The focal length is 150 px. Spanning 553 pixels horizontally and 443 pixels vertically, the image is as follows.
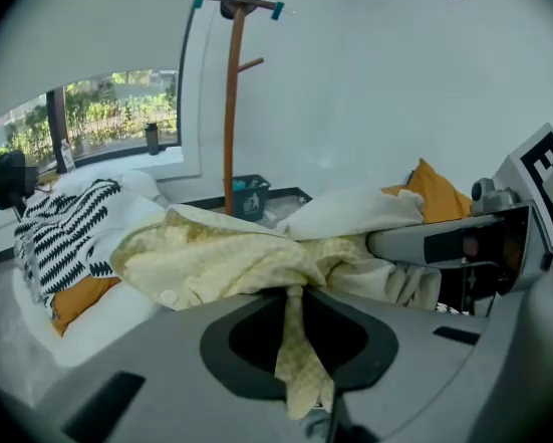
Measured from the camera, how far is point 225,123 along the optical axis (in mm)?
410

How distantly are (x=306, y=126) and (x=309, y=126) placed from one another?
0.028 meters

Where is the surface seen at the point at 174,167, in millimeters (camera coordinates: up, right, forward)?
(301, -591, 756)

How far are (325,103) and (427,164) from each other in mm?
858

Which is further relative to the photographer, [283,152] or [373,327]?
[283,152]

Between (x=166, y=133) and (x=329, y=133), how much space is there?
1.165 metres

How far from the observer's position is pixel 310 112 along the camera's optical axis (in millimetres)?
939

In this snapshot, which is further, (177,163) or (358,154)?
(358,154)

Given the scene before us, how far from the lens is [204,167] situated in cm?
85.5

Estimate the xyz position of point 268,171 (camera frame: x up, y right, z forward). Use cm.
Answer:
(38.0, -6.4, 111.0)

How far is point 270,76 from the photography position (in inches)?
26.93

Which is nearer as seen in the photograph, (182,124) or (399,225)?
(399,225)

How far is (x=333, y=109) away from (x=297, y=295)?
1.284 metres

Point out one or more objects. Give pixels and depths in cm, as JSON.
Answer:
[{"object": "wooden coat stand", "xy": [232, 85], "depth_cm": 34.0}, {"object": "dark bin", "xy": [249, 195], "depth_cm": 87.4}]

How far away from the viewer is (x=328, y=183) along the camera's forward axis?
116.1 centimetres

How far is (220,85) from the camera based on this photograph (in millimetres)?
614

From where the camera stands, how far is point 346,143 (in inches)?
36.91

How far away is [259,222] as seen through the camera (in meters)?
1.026
